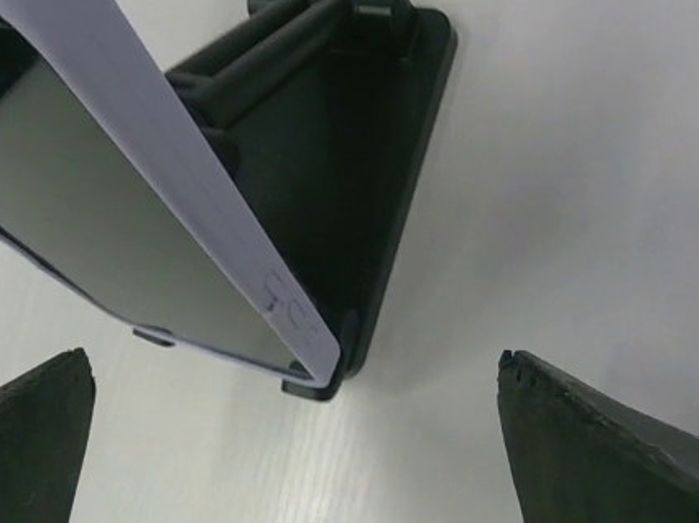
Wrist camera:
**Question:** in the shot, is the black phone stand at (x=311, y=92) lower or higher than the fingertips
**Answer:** higher

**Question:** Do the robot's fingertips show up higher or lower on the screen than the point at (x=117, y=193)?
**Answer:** lower

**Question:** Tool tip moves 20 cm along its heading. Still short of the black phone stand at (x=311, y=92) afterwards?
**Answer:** no

